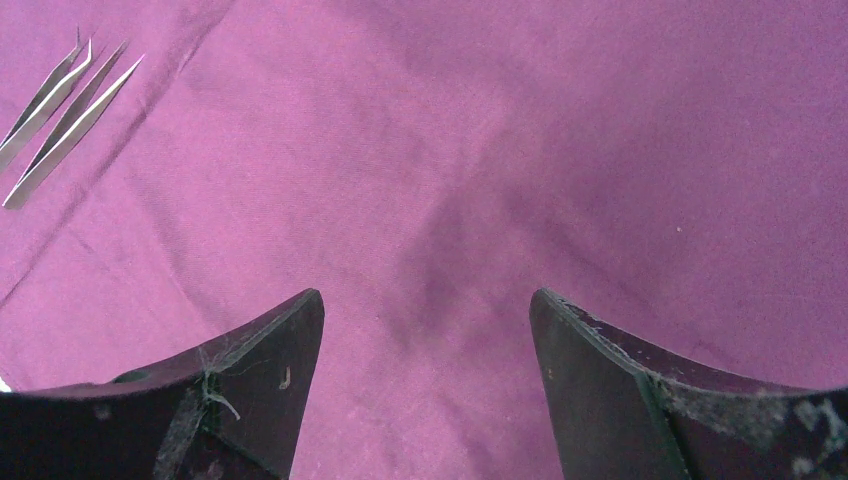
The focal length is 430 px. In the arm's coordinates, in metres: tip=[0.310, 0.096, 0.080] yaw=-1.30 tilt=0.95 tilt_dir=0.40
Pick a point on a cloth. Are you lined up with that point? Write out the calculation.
Cloth: pixel (425, 157)
Going straight down, the gripper lands at: (454, 289)
Gap right in the image ≈ -0.014 m
Gap up in the image ≈ 0.068 m
Image right, in the arm's axes = (cos(yaw), sin(yaw)) = (cos(-1.30), sin(-1.30)) = (0.267, -0.964)
Image up, in the arm's axes = (-sin(yaw), cos(yaw)) = (0.964, 0.267)
Move = gap right × image right + gap up × image up = -0.014 × (0.267, -0.964) + 0.068 × (0.964, 0.267) = (0.062, 0.032) m
Target = tip + move = (0.310, 0.096) + (0.062, 0.032) = (0.372, 0.128) m
Length of the move = √(0.062² + 0.032²) = 0.070 m
Lined up (within 0.02 m)? 0.070 ≥ 0.02, so no
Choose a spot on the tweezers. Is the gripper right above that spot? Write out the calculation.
Tweezers: pixel (80, 117)
Going straight down, the gripper lands at: (454, 289)
Gap right in the image ≈ -0.235 m
Gap up in the image ≈ 0.108 m
Image right, in the arm's axes = (cos(yaw), sin(yaw)) = (cos(-1.30), sin(-1.30)) = (0.267, -0.964)
Image up, in the arm's axes = (-sin(yaw), cos(yaw)) = (0.964, 0.267)
Move = gap right × image right + gap up × image up = -0.235 × (0.267, -0.964) + 0.108 × (0.964, 0.267) = (0.041, 0.255) m
Target = tip + move = (0.310, 0.096) + (0.041, 0.255) = (0.351, 0.351) m
Length of the move = √(0.041² + 0.255²) = 0.258 m
Lined up (within 0.02 m)? 0.258 ≥ 0.02, so no
